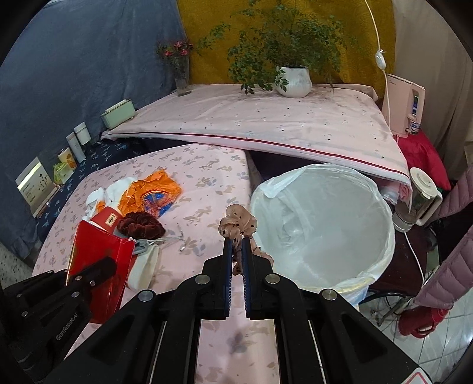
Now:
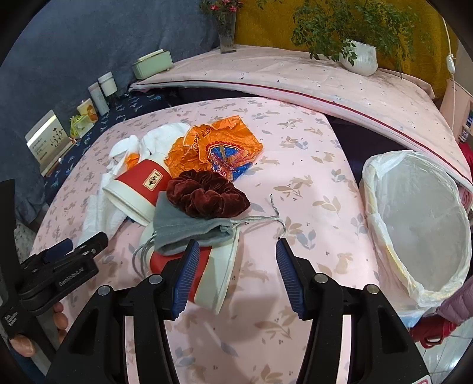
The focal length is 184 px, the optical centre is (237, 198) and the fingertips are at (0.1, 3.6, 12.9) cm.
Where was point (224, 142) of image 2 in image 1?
[155, 189]
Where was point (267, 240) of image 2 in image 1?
[175, 252]
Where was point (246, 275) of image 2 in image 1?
[160, 274]
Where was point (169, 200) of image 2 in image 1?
[118, 231]
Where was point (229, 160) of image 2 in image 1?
[158, 202]
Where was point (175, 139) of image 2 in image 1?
[124, 191]
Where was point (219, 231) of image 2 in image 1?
[139, 246]
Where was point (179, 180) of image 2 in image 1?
[123, 219]
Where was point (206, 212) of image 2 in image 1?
[135, 236]
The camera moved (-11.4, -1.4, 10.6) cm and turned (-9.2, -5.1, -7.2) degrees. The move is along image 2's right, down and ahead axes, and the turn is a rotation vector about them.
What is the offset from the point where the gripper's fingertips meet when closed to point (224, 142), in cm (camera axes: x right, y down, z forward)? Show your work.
In image 1: (155, 189)
Lens distortion: too large to triangulate
Depth by eye ≈ 25.6 cm
Right of the camera ≈ -1.9 cm
Down from the camera ≈ -8.1 cm
From the fingertips = (right, down, depth) − fingertips = (-1.9, -8.1, 25.6) − (0.1, 3.6, 12.9) = (-2.0, -11.7, 12.7) cm
Would the fingertips close on that exact spot? no
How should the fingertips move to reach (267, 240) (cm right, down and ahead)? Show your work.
In image 1: (175, 252)
Lens distortion: too large to triangulate
Depth by eye ≈ 18.6 cm
Right of the camera = (x − centre x) × depth / focal length = (267 − 237) × 18.6 / 184 = 3.0 cm
Down from the camera = (y − centre y) × depth / focal length = (240 − 198) × 18.6 / 184 = 4.2 cm
From the fingertips = (right, down, depth) − fingertips = (3.0, 4.2, 18.6) − (0.1, 3.6, 12.9) = (2.9, 0.6, 5.7) cm
Would the fingertips close on that exact spot? no
